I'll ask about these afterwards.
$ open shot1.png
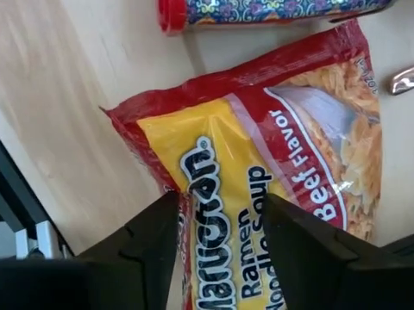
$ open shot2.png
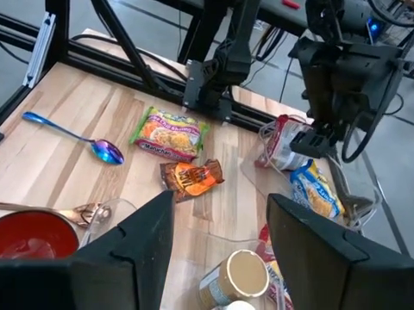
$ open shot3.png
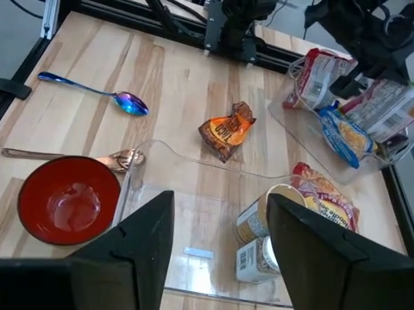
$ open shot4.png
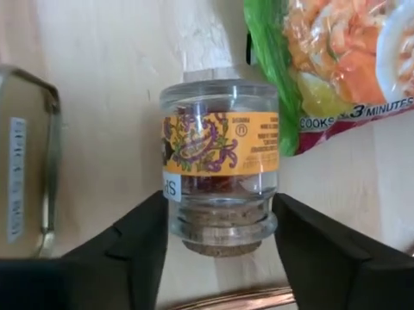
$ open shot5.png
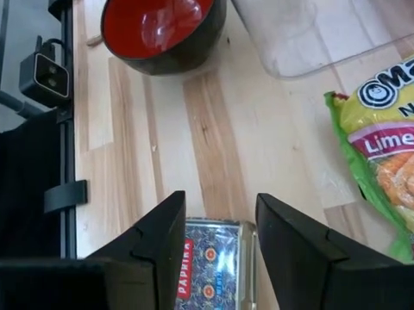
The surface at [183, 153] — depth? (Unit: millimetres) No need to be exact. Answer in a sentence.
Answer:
From the viewpoint of this photo, the surface at [183, 153] is 262mm away.
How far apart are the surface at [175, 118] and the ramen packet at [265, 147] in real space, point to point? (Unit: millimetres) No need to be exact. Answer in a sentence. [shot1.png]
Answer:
The distance of the surface at [175, 118] from the ramen packet at [265, 147] is about 33mm.
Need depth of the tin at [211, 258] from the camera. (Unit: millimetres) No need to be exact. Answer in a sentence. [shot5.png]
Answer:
Looking through the camera, the tin at [211, 258] is about 181mm away.
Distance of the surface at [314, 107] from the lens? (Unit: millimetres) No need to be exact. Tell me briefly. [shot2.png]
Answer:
The scene depth at the surface at [314, 107] is 451mm.
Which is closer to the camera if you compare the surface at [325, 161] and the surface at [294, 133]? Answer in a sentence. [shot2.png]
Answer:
Of the surface at [325, 161] and the surface at [294, 133], the lower depth value goes to the surface at [294, 133].
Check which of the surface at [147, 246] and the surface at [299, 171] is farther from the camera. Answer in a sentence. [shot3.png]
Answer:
As for the surface at [147, 246] and the surface at [299, 171], the farther away is the surface at [299, 171].
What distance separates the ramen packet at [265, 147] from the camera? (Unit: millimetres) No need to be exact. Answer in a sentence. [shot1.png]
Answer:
Along the camera's viewing axis, the ramen packet at [265, 147] is 100mm out.
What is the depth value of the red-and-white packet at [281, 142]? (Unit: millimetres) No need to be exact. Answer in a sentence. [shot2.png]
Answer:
The range from the camera to the red-and-white packet at [281, 142] is 610mm.
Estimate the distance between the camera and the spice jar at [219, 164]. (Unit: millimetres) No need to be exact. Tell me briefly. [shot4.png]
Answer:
The scene depth at the spice jar at [219, 164] is 84mm.
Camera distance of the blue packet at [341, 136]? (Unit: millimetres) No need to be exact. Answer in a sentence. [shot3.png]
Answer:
From the lens, the blue packet at [341, 136] is about 568mm away.
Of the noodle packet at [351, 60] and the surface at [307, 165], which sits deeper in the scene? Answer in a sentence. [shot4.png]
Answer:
When the noodle packet at [351, 60] and the surface at [307, 165] are compared by camera distance, the farther is the surface at [307, 165].
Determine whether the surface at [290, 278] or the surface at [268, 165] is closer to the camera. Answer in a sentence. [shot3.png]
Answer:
Out of the surface at [290, 278] and the surface at [268, 165], closest to the camera is the surface at [290, 278].
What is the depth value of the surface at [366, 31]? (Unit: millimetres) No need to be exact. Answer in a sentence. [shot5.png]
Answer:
The range from the camera to the surface at [366, 31] is 232mm.
